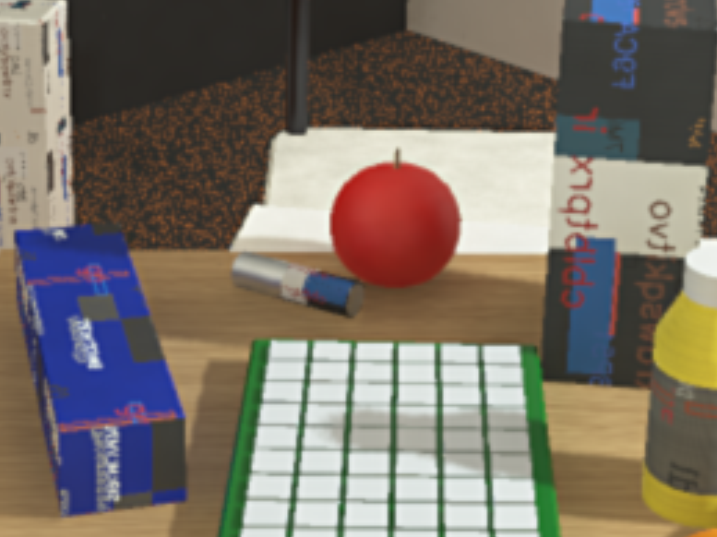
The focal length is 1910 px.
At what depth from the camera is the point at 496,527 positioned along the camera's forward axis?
0.733 metres

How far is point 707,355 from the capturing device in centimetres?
73.4

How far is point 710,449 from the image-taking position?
0.749 metres

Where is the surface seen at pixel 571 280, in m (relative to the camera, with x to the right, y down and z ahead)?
(0.095, 0.006, 0.849)

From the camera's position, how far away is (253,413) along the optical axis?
816mm

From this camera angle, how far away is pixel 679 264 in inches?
32.99

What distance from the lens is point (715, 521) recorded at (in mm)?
763

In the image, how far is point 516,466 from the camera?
773mm

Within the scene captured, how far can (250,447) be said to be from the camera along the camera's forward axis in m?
0.791

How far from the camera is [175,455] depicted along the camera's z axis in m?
0.769
